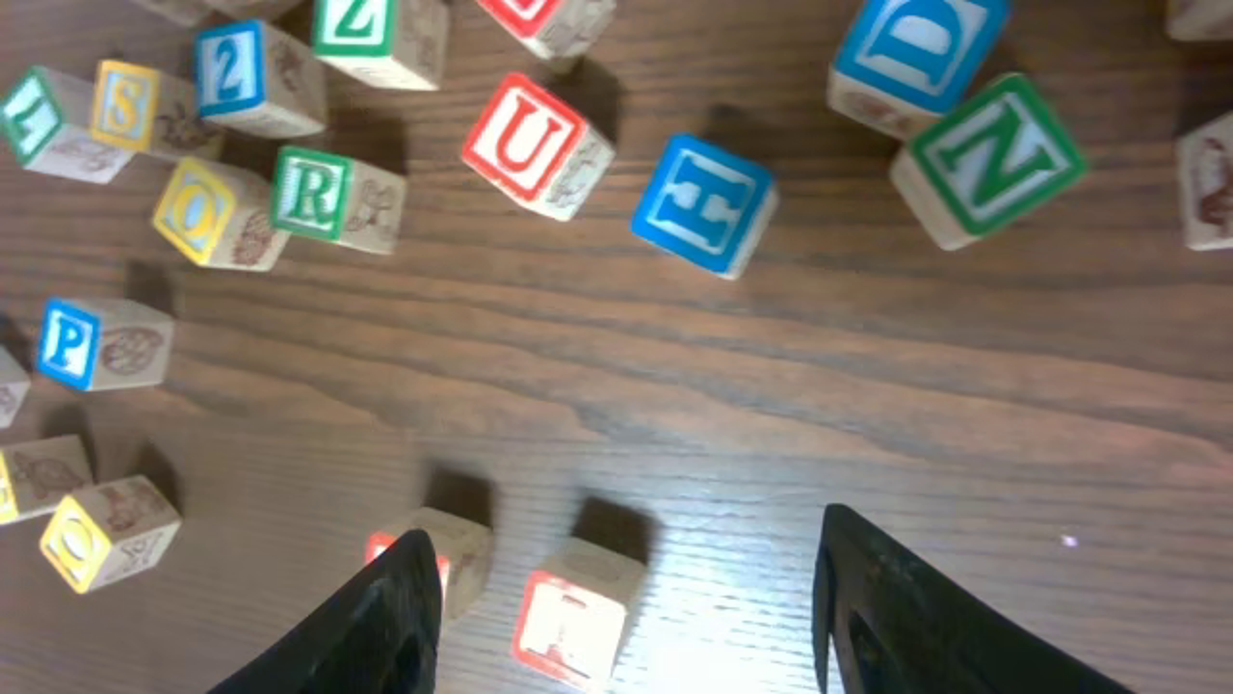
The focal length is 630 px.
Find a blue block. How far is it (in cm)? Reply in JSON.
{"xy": [70, 324], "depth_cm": 24.0}
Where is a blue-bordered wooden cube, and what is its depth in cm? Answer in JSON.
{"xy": [259, 68], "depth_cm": 20.9}
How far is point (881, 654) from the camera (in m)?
0.071
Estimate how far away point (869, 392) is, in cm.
18.6
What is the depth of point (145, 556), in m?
0.261
